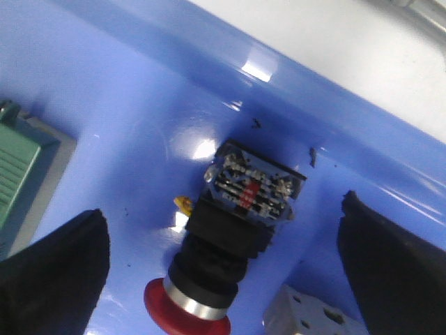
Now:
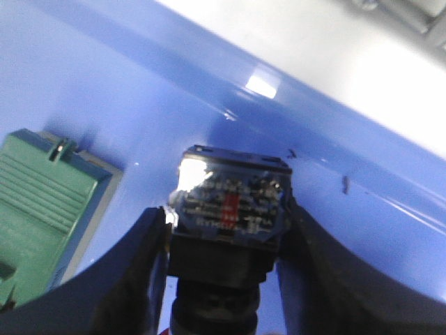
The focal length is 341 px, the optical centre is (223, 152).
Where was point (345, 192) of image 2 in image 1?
[313, 165]
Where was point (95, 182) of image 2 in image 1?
[39, 148]
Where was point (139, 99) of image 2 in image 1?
[93, 63]
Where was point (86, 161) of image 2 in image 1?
[34, 128]
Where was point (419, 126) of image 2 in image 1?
[390, 96]
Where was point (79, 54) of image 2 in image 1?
[30, 14]
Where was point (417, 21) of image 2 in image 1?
out of view
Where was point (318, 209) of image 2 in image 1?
hidden
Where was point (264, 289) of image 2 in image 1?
hidden
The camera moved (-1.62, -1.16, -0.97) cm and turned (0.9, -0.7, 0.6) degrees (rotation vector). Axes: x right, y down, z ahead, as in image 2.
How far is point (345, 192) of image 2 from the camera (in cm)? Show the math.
In image 1: (313, 165)
Lens distortion: small
Corrected for the turn = (313, 165) rotated by (-0.9, 0.7, -0.6) degrees = (318, 169)
Disparity in x = 318 - 345 = -27 px
Pixels from centre = 318 - 223 = 95 px
Depth = (focal length * move right - pixels from centre * move ahead) / disparity = (341 * (-1.62) - 95 * (-0.97)) / (-27) = (-552.42 - (-92.15)) / (-27) = -460.27 / (-27) = 17.0 cm
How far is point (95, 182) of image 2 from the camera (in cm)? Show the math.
In image 1: (39, 148)
Lens distortion: small
Corrected for the turn = (39, 148) rotated by (-0.9, 0.7, -0.6) degrees = (44, 155)
Disparity in x = 44 - 95 = -51 px
Pixels from centre = 44 - 223 = -179 px
Depth = (focal length * move right - pixels from centre * move ahead) / disparity = (341 * (-1.62) - (-179) * (-0.97)) / (-51) = (-552.42 - 173.63) / (-51) = -726.05 / (-51) = 14.2 cm
